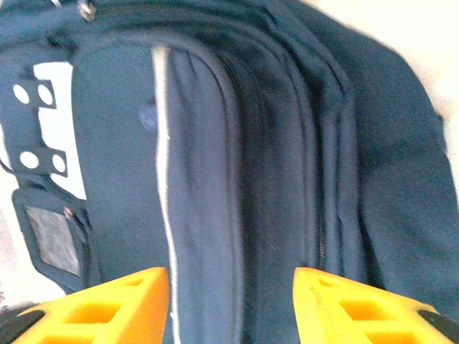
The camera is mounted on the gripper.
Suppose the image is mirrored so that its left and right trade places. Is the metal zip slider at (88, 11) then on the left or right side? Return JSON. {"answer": "right"}
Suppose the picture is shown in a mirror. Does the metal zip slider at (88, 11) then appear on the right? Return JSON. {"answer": "yes"}
